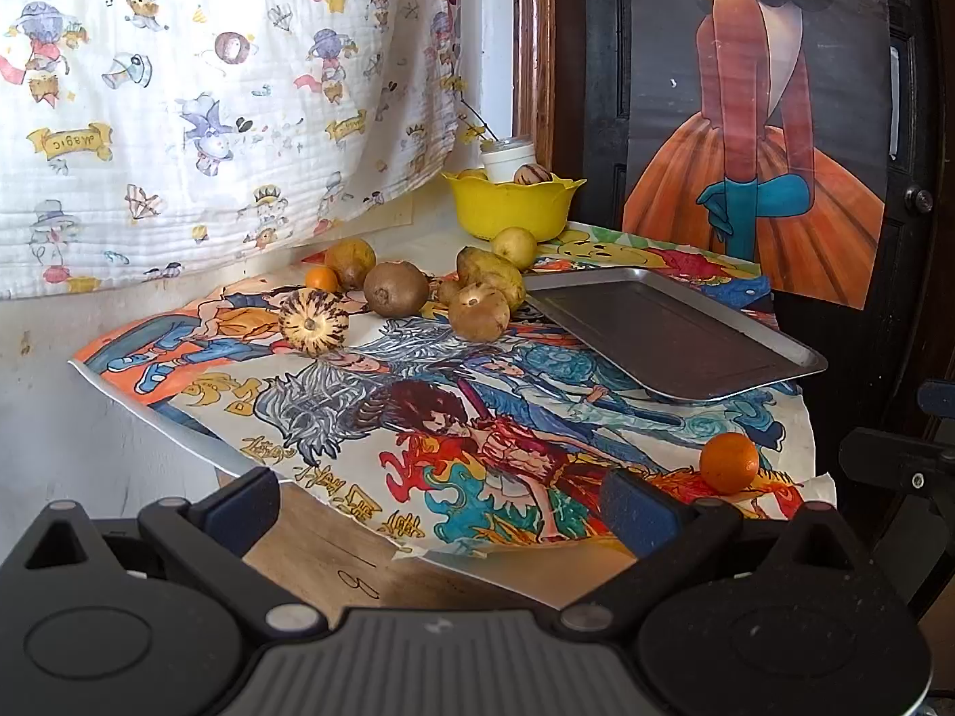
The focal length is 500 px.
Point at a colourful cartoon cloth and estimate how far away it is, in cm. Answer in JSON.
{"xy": [448, 444], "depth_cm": 25.3}
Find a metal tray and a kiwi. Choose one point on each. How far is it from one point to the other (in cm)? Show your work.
Metal tray: pixel (685, 346), depth ≈ 38.8 cm
Kiwi: pixel (395, 288), depth ≈ 42.1 cm
Difference across the image ≈ 24.9 cm
Depth difference = 42.1 - 38.8 = 3.3 cm
Straight-line distance = √(difference across the image² + depth difference²) = √(24.9² + 3.3²) = 25.1 cm
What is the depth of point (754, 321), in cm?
40.9
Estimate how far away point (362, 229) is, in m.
0.65
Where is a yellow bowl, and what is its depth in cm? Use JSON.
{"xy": [486, 205], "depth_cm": 69.1}
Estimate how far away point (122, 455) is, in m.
0.40
